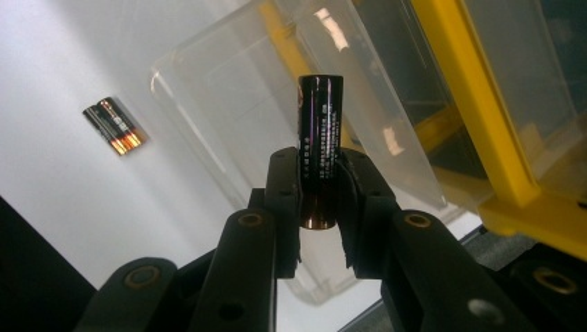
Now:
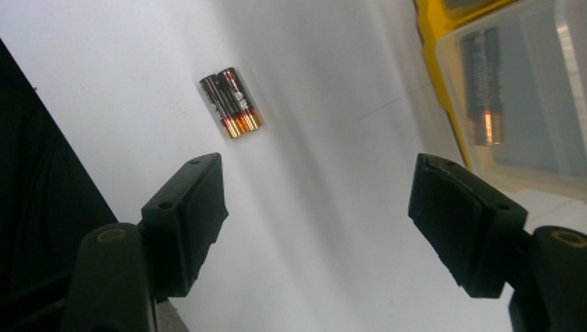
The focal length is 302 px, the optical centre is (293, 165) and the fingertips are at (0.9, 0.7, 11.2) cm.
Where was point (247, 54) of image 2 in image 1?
[123, 83]
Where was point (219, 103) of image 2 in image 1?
[103, 128]
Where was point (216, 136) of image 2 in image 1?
[109, 154]
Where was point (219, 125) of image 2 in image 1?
[109, 145]
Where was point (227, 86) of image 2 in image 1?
[107, 113]
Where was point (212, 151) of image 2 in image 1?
[109, 167]
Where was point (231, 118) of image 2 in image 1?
[117, 138]
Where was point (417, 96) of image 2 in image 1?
[281, 94]
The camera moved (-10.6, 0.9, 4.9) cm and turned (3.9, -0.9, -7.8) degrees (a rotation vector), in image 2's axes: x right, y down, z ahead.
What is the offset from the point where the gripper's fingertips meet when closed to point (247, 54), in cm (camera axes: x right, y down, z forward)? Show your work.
Match in image 1: (123, 83)
Lens distortion: small
Without the rotation = (123, 83) rotated by (-3.9, 0.9, 7.8) degrees = (143, 84)
Disparity in x = 143 − 247 = -104 px
Pixels from centre = 143 − 293 = -150 px
Depth = (focal length × move right − pixels from centre × move ahead) / disparity = (302 × (-10.6) − (-150) × 4.9) / (-104) = (-3201.2 − (-735)) / (-104) = -2466.2 / (-104) = 23.7 cm
Right of the camera = (x − centre x) × depth / focal length = (247 − 293) × 23.7 / 302 = -3.6 cm
Down from the camera = (y − centre y) × depth / focal length = (54 − 165) × 23.7 / 302 = -8.7 cm
Offset = (right, down, depth) − fingertips = (-3.6, -8.7, 23.7) − (0.9, 0.7, 11.2) = (-4.5, -9.4, 12.5) cm
Between the fingers? no
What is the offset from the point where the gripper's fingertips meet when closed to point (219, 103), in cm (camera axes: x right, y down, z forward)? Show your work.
Match in image 1: (103, 128)
Lens distortion: small
Without the rotation = (103, 128) rotated by (-3.9, 0.9, 7.8) degrees = (116, 124)
Disparity in x = 116 − 219 = -103 px
Pixels from centre = 116 − 293 = -177 px
Depth = (focal length × move right − pixels from centre × move ahead) / disparity = (302 × (-10.6) − (-177) × 4.9) / (-103) = (-3201.2 − (-867.3)) / (-103) = -2333.9 / (-103) = 22.7 cm
Right of the camera = (x − centre x) × depth / focal length = (219 − 293) × 22.7 / 302 = -5.6 cm
Down from the camera = (y − centre y) × depth / focal length = (103 − 165) × 22.7 / 302 = -4.7 cm
Offset = (right, down, depth) − fingertips = (-5.6, -4.7, 22.7) − (0.9, 0.7, 11.2) = (-6.5, -5.4, 11.5) cm
Between the fingers? no
